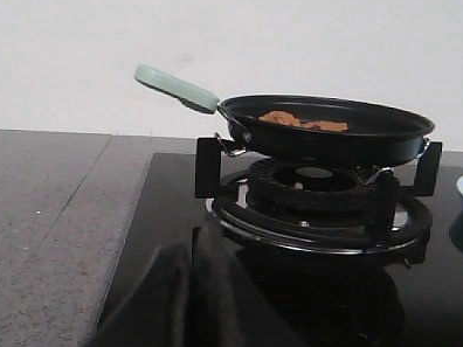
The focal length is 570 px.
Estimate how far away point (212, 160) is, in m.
0.450
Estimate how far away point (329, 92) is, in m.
0.733
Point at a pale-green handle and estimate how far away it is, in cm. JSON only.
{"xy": [194, 97], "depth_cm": 39.2}
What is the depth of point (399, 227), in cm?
44.1
